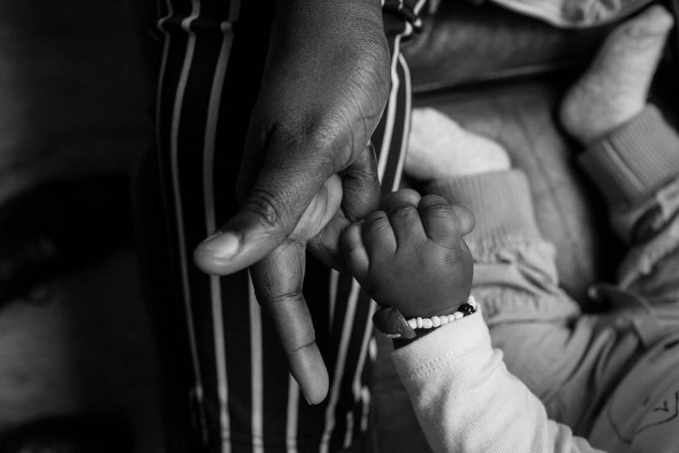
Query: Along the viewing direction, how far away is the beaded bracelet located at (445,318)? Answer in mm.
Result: Somewhere near 359 millimetres.
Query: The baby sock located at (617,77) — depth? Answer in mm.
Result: 521 millimetres from the camera.
